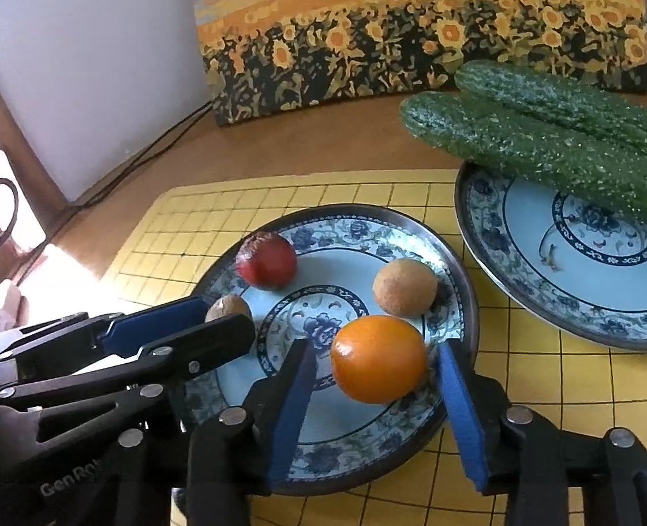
measured depth of pixel (x=204, y=226) (centimeters) ... 25.8
pixel (x=221, y=224) range from camera (centimeters) ... 25.2
sensor-to-pixel (x=504, y=84) distance (centimeters) ... 17.7
